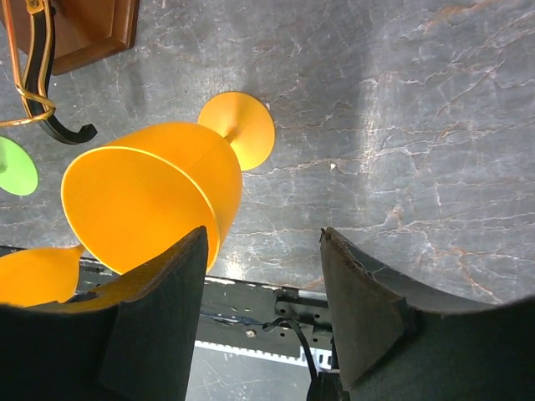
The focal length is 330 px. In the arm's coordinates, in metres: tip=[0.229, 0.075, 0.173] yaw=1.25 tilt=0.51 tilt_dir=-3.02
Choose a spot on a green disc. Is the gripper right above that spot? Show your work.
Green disc: at (19, 179)
Spot straight below the gripper: (306, 144)
Error right in the image ≈ -0.340 m
Error up in the image ≈ -0.061 m
Image right, in the arm's axes = (cos(yaw), sin(yaw)) = (cos(1.25), sin(1.25)) = (0.315, 0.949)
Image up, in the arm's axes = (-sin(yaw), cos(yaw)) = (-0.949, 0.315)
Move = error right * image right + error up * image up = -0.340 * (0.315, 0.949) + (-0.061) * (-0.949, 0.315) = (-0.049, -0.342) m
Target = tip + move = (0.229, 0.075) + (-0.049, -0.342) = (0.180, -0.267) m
Length of the move = sqrt((-0.049)^2 + (-0.342)^2) = 0.345 m
Lined up (within 0.02 m)? 0.345 >= 0.02, so no
